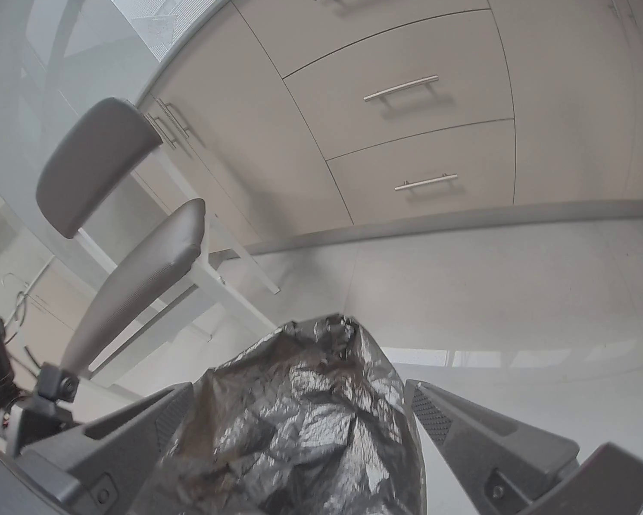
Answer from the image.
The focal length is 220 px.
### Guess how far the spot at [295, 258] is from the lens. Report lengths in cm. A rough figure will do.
90 cm

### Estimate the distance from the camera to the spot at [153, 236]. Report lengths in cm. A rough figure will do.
39 cm

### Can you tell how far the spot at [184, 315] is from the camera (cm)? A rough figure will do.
28 cm

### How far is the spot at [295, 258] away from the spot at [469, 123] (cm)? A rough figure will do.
72 cm

